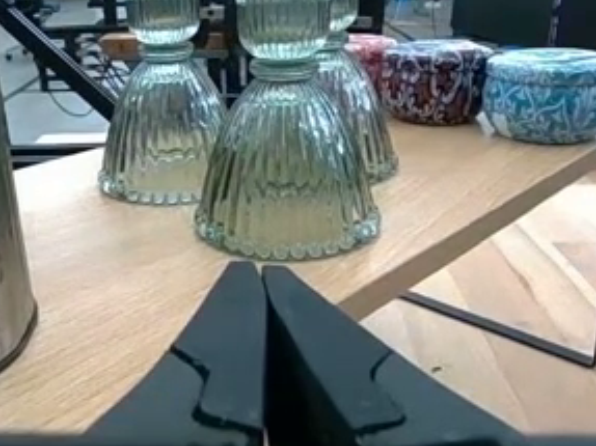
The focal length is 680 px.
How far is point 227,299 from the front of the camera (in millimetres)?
90

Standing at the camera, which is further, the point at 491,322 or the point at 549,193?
the point at 491,322

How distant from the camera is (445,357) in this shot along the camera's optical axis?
0.446 meters

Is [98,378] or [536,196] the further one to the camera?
[536,196]

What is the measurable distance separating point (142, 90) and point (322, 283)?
5.39 inches

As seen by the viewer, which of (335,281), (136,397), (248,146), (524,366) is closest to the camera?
(136,397)

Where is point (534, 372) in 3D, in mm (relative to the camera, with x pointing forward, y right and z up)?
(431, 138, -88)

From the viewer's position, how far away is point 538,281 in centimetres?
54.3

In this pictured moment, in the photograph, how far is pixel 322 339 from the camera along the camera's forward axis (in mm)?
80

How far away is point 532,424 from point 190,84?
0.258 meters

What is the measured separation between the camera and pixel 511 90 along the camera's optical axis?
349 mm

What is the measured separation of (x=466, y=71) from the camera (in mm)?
388

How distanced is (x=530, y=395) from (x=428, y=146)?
0.532 ft

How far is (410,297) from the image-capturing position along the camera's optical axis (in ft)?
1.690

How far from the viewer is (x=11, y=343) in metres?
0.170

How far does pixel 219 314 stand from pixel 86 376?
0.318ft

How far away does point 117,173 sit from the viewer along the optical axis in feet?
0.963

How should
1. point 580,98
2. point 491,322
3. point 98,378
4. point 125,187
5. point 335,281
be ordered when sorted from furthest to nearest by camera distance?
point 491,322, point 580,98, point 125,187, point 335,281, point 98,378

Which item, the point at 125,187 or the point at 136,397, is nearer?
the point at 136,397

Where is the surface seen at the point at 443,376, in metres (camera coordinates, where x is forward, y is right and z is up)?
(0.427, 0.085, -0.092)

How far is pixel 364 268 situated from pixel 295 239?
0.085 feet

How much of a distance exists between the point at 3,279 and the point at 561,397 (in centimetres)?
34.1

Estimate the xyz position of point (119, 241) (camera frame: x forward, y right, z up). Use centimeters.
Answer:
(24.2, -6.6, -0.7)
